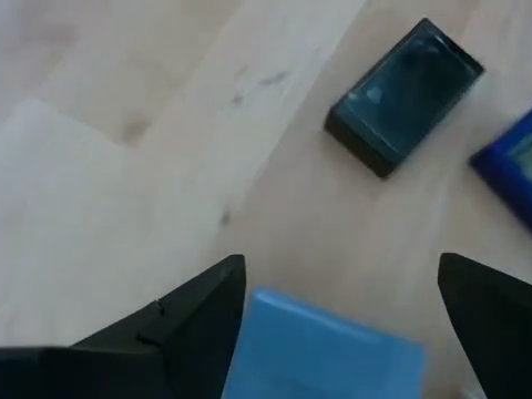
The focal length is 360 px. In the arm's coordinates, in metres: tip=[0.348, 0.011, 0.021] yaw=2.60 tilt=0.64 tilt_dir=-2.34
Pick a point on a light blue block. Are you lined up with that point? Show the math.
Light blue block: pixel (321, 355)
Spot straight below the gripper: (323, 272)
Gap right in the image ≈ -0.007 m
Gap up in the image ≈ -0.025 m
Image right, in the arm's axes = (cos(yaw), sin(yaw)) = (cos(2.60), sin(2.60)) = (-0.857, 0.516)
Image up, in the arm's axes = (-sin(yaw), cos(yaw)) = (-0.516, -0.857)
Move = gap right × image right + gap up × image up = -0.007 × (-0.857, 0.516) + (-0.025) × (-0.516, -0.857) = (0.019, 0.018) m
Goal = tip + move = (0.348, 0.011) + (0.019, 0.018) = (0.367, 0.029) m
Length of the move = √(0.019² + 0.018²) = 0.026 m
Lined up (within 0.02 m)? 0.026 ≥ 0.02, so no
